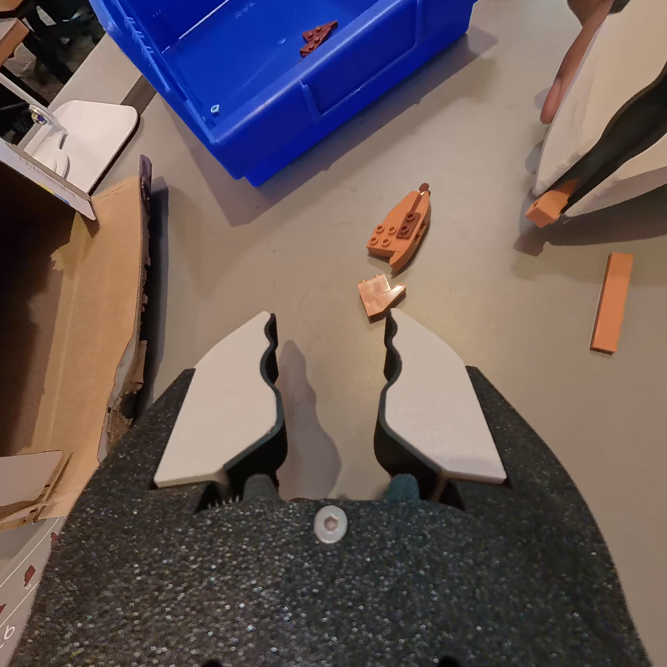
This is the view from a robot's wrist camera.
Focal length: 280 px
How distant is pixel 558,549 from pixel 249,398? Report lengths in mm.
74 millimetres.

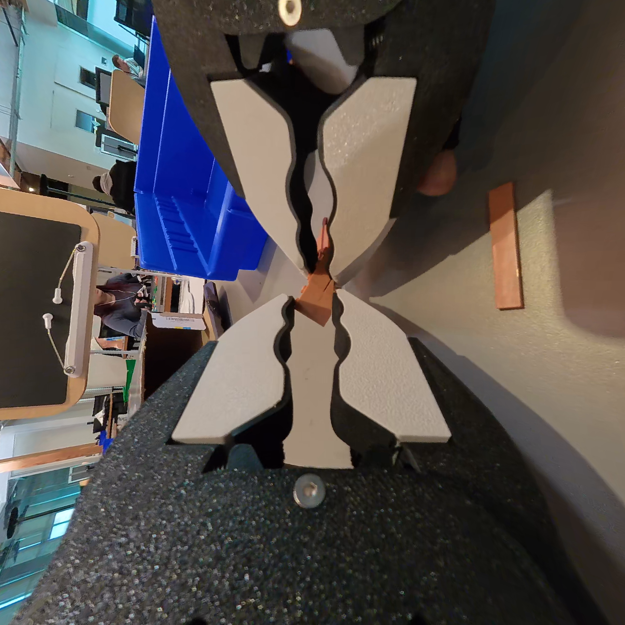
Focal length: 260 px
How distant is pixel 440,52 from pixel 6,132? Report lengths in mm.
8321 millimetres.

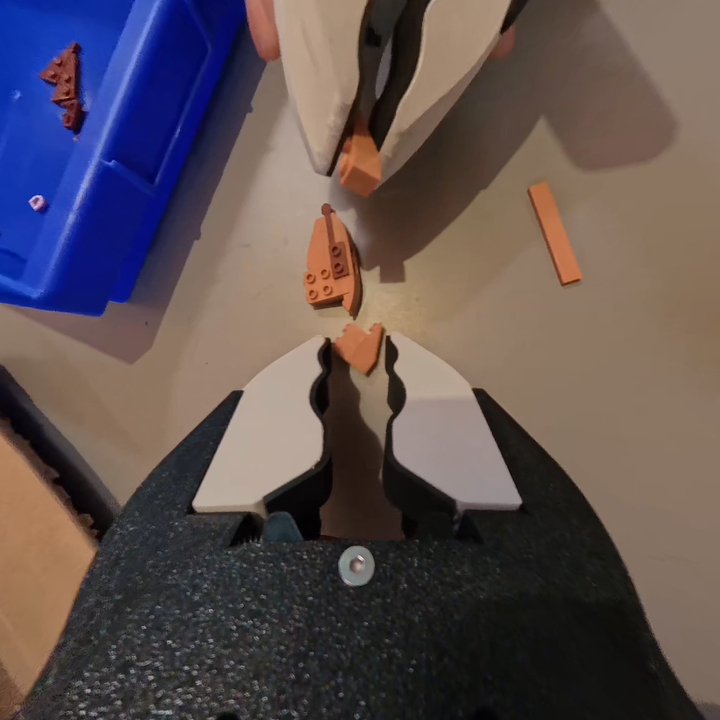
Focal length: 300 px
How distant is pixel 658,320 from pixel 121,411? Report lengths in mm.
266 millimetres.

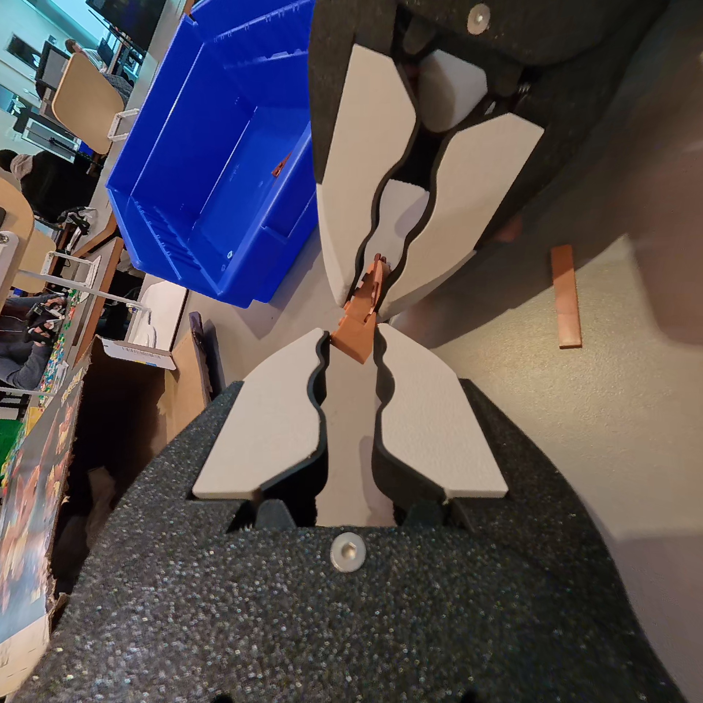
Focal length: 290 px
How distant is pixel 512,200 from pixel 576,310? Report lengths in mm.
58 millimetres.

